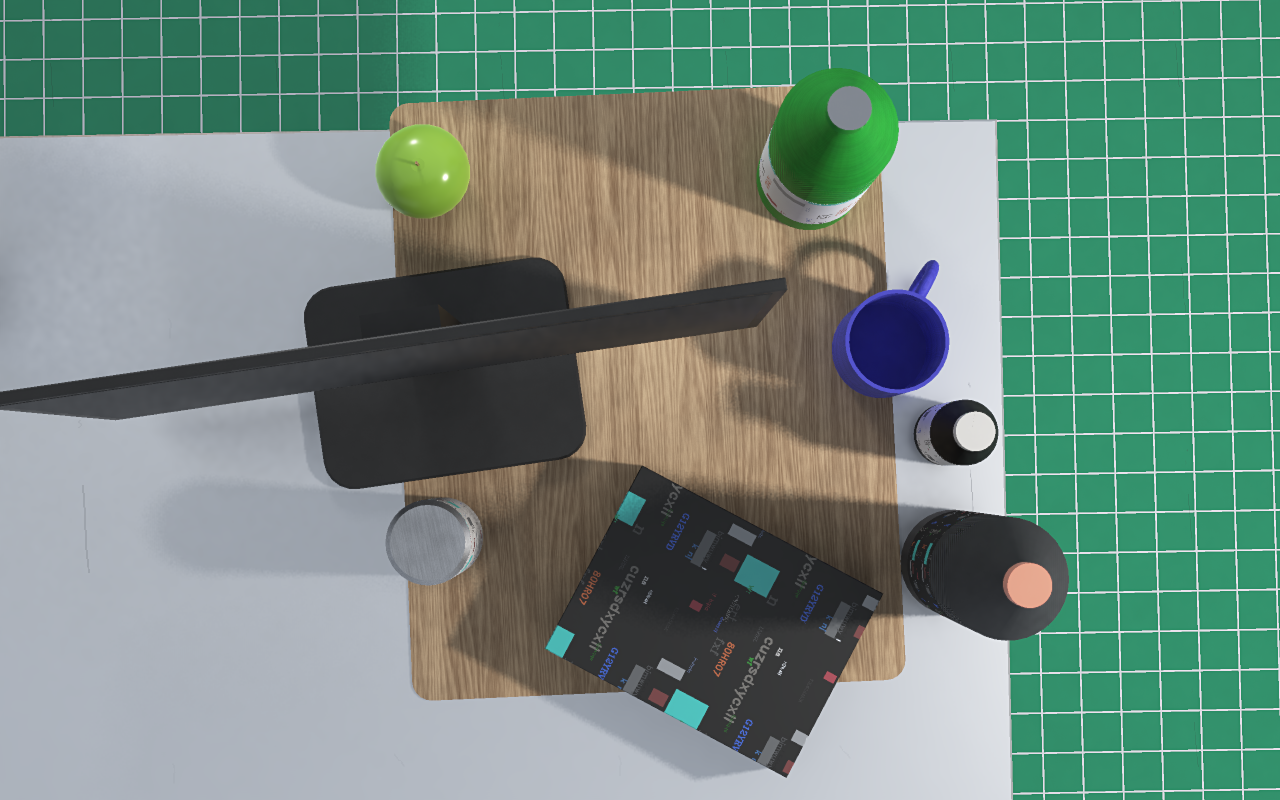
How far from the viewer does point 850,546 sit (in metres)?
1.588

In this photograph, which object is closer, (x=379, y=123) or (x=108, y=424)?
(x=108, y=424)

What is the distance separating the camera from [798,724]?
4.997ft

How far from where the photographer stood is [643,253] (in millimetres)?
1596

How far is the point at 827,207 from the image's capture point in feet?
4.782

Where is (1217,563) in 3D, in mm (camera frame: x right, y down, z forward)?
(703, 199, 2320)

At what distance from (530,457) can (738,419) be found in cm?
17.6

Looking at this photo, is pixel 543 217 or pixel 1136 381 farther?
pixel 1136 381

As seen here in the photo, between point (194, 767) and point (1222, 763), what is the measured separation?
4.290 ft

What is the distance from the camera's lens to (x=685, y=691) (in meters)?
1.524

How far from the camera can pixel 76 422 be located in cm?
159.2

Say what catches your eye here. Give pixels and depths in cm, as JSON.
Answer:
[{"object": "mug", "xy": [893, 340], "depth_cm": 159.0}]

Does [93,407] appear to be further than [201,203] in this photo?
No

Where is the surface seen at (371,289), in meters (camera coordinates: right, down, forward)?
(-0.223, -0.092, 1.585)

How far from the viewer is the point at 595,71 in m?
2.341

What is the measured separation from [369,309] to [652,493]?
284 millimetres

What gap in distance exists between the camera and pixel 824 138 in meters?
1.321

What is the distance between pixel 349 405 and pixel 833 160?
482 mm
